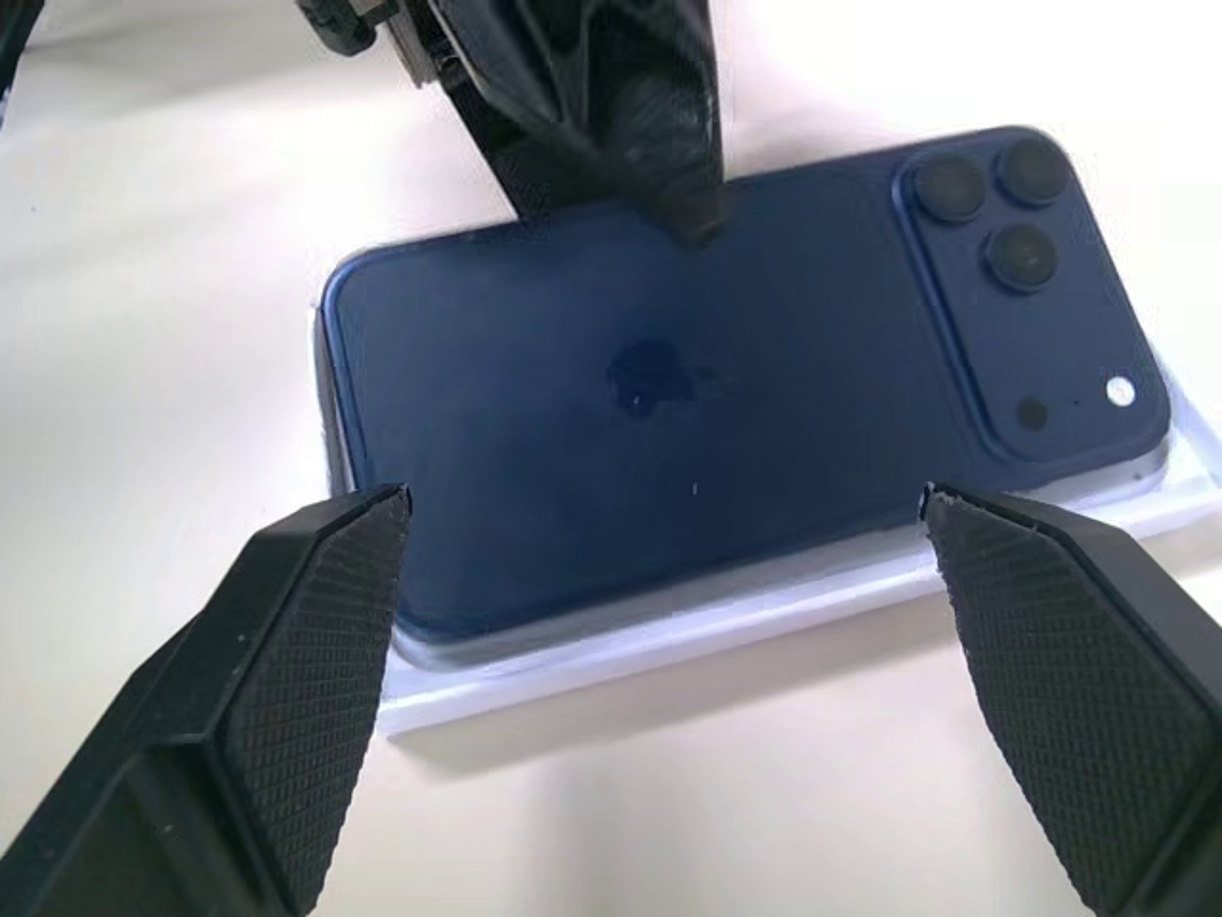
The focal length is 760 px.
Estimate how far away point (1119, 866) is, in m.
0.063
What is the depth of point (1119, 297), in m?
0.160
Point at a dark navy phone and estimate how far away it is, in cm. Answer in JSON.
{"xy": [613, 411], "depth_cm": 14.3}
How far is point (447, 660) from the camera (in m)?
0.140
